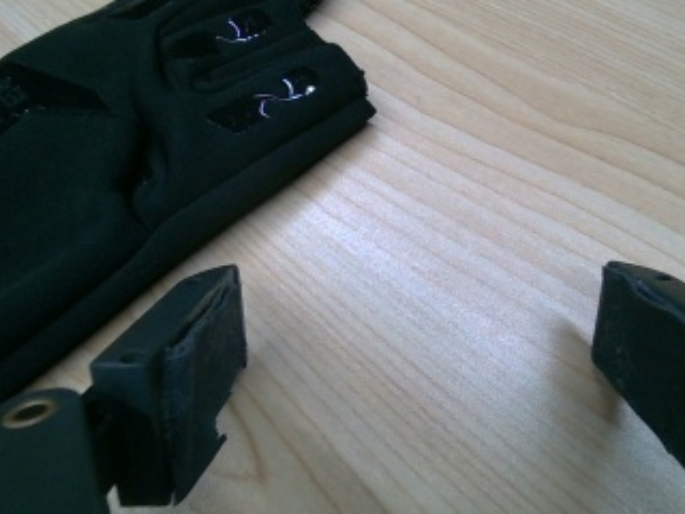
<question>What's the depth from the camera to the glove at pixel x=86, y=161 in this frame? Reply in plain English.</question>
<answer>Around 12.3 cm.</answer>
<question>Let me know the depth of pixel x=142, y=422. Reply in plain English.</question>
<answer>Somewhere near 6.4 cm.</answer>
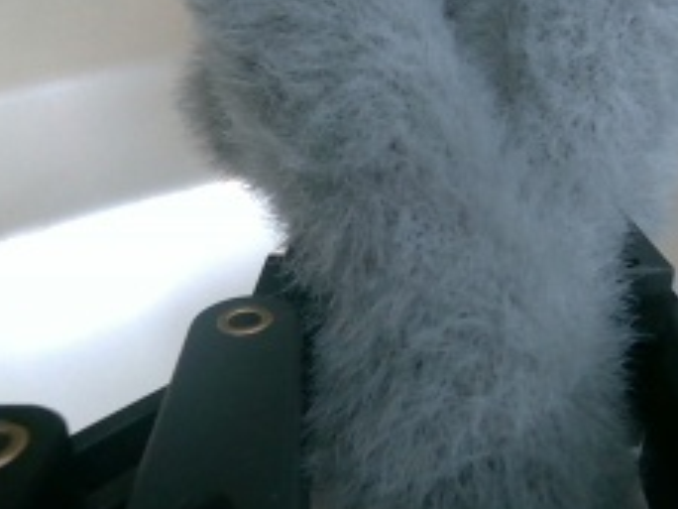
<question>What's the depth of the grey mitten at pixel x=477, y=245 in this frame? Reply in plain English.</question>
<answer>Around 7.6 cm.</answer>
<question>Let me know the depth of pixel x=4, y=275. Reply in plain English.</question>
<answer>Somewhere near 22.8 cm.</answer>
